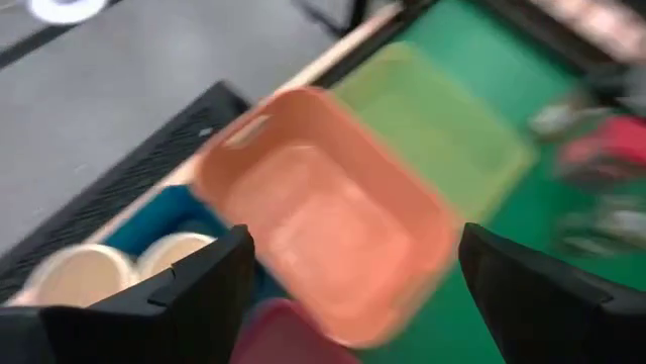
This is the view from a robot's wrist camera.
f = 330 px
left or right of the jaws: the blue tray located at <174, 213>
Left
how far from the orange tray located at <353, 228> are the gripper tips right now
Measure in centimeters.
23.0 centimeters
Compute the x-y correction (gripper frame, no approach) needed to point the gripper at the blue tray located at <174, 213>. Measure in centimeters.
14.7 centimeters left, then 6.8 centimeters down
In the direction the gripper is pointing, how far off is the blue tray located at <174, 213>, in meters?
0.169 meters
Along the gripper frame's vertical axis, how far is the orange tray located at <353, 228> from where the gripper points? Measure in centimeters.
10.1 centimeters down
